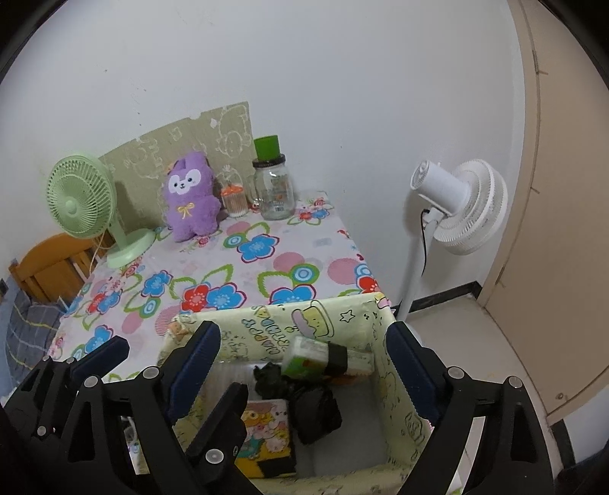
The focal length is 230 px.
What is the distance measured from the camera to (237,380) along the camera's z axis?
21.4 centimetres

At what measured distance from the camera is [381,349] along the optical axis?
0.174 m

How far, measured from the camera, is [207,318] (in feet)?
0.634

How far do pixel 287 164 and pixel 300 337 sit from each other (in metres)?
0.526

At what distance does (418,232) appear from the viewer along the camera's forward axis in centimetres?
79.7

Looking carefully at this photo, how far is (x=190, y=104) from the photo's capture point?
45.0cm

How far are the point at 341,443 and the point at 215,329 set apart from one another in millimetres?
168

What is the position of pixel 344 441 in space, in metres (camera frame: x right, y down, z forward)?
(0.039, 0.167, 0.169)

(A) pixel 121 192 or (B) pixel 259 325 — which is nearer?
(B) pixel 259 325

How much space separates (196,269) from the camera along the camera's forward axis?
0.423 m

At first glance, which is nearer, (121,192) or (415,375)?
(415,375)

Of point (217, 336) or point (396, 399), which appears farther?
point (396, 399)

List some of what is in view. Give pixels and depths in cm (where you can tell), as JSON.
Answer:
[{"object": "white standing fan", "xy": [463, 206], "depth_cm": 50.7}, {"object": "green desk fan", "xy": [82, 200]}]

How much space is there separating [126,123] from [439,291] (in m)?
1.492

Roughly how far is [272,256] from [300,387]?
0.881 ft

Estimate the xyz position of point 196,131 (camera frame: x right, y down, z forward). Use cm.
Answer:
(-27.7, -33.8, 49.9)

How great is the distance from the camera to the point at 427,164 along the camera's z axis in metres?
0.503

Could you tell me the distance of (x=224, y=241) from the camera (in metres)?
0.492
